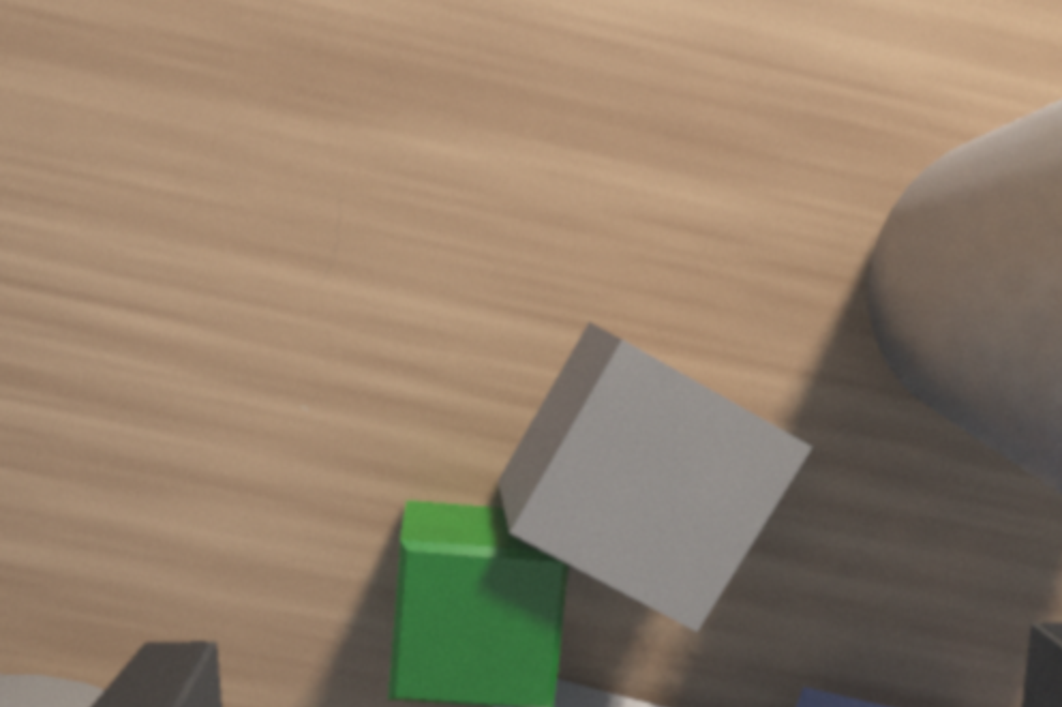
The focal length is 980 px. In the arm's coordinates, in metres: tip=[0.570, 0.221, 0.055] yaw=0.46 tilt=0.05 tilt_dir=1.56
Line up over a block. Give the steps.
Block: at (645, 476)
Where the gripper would land: (564, 543)
Gap right in the picture: about 0.014 m
Gap up in the picture: about 0.012 m
Picture right, in the arm's axes = (cos(yaw), sin(yaw)) = (cos(0.46), sin(0.46)) = (0.896, 0.444)
Picture up, in the arm's axes = (-sin(yaw), cos(yaw)) = (-0.444, 0.896)
Move = gap right * picture right + gap up * picture up = 0.014 * (0.896, 0.444) + 0.012 * (-0.444, 0.896) = (0.007, 0.017) m
Target = tip + move = (0.570, 0.221) + (0.007, 0.017) = (0.577, 0.238) m
Length of the move = sqrt(0.007^2 + 0.017^2) = 0.018 m
Lined up before moving (within 0.02 m)? 0.018 < 0.02, so yes
